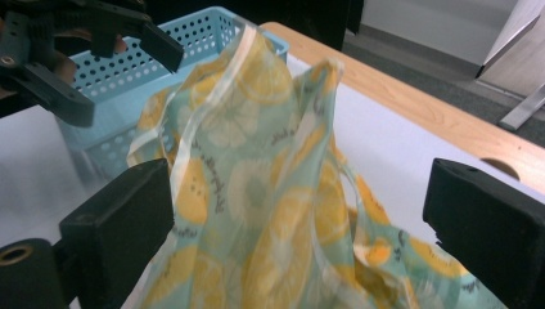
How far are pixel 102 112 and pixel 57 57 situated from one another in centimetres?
27.0

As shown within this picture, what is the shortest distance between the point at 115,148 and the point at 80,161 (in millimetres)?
119

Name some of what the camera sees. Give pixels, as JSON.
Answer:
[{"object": "cloth", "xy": [270, 193]}]

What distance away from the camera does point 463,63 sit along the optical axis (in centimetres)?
142.5

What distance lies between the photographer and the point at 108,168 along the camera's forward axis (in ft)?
1.041

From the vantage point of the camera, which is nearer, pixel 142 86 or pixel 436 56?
pixel 142 86

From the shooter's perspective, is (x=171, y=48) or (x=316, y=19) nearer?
(x=171, y=48)

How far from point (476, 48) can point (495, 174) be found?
139.9cm

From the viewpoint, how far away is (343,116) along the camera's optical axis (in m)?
0.393

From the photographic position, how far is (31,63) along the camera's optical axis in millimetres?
161

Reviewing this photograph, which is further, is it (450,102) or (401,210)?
(450,102)

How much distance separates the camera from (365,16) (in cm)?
171.1

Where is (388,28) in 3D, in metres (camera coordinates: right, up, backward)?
(0.691, 0.739, -1.643)

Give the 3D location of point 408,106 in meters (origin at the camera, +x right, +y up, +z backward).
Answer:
(0.215, 0.075, -0.439)

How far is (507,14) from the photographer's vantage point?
1.212 meters

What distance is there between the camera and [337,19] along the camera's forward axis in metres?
1.368

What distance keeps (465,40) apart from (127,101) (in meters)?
1.583

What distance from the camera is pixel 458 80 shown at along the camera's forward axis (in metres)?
1.430
